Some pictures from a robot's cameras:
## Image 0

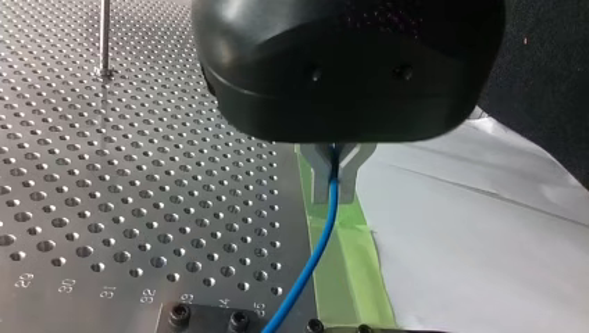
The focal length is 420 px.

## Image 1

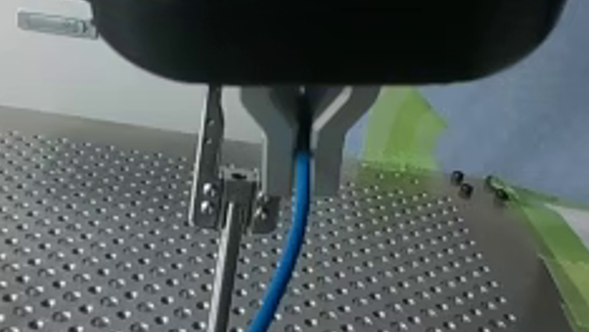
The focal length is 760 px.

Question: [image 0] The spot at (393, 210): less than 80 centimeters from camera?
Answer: yes

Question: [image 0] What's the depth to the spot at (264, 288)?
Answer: approximately 24.8 centimeters

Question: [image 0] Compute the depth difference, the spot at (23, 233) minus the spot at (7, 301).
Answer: approximately 3.5 centimeters

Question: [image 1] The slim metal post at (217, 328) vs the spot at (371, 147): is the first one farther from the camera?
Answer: no

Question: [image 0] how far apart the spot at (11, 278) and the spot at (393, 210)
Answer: approximately 27.3 centimeters

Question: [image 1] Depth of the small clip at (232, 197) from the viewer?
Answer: approximately 27.1 centimeters

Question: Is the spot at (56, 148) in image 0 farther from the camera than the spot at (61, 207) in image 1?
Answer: no

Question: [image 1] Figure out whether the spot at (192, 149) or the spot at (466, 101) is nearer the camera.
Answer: the spot at (192, 149)

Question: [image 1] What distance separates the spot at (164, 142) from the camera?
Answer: approximately 65.5 centimeters

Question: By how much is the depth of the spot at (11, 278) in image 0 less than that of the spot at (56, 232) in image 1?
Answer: 26.1 centimeters

